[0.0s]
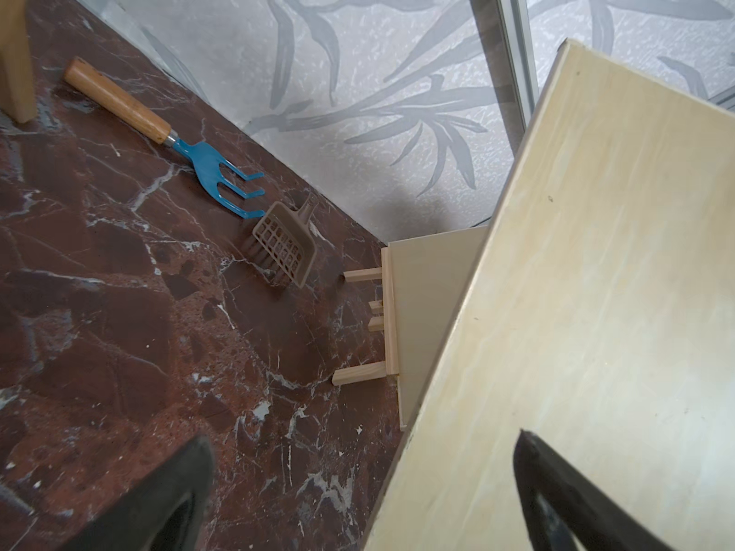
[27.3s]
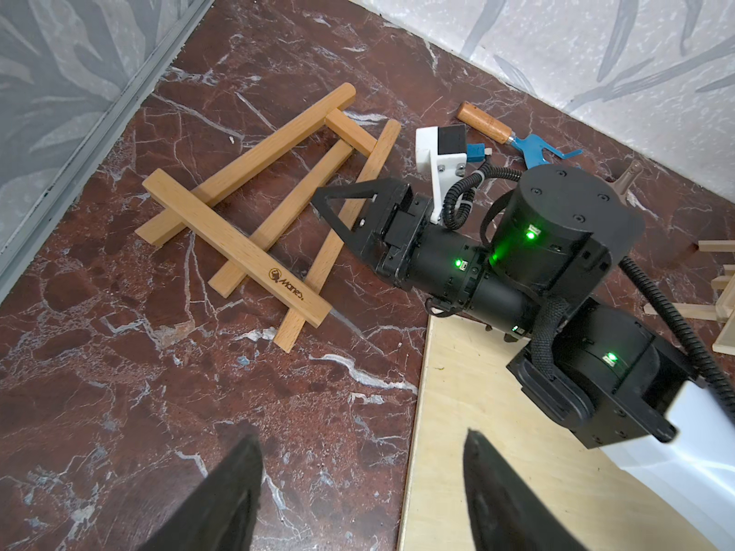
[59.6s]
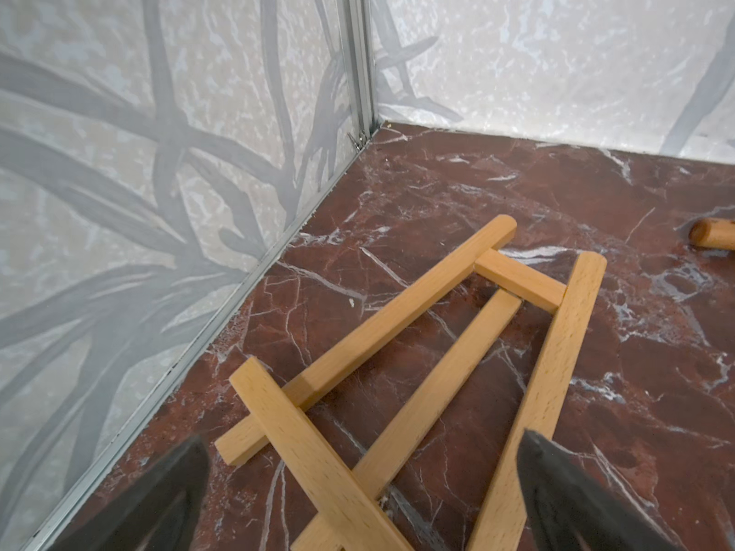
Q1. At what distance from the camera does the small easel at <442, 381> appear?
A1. 21.1 cm

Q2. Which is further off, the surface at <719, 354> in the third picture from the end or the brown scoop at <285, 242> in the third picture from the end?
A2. the brown scoop at <285, 242> in the third picture from the end

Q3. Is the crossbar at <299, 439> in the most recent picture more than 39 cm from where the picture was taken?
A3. no

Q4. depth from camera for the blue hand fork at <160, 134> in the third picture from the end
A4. 29.9 cm

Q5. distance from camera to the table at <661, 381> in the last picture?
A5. 21.1 cm

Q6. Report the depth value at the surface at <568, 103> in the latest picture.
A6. 38.0 cm

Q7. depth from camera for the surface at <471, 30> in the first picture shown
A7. 45.3 cm

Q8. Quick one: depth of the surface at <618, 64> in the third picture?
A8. 33.8 cm

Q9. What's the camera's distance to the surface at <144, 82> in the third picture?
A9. 22.9 cm

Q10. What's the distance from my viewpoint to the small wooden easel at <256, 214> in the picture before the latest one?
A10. 32.8 cm

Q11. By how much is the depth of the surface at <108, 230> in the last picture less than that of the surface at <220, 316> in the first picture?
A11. 6.0 cm

